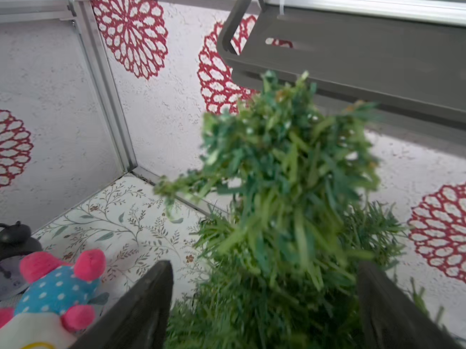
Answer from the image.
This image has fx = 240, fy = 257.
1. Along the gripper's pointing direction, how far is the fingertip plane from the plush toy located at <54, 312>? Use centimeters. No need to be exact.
about 12 centimeters
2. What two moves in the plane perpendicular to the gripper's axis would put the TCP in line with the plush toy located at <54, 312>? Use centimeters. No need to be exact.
28 centimeters left and 24 centimeters down
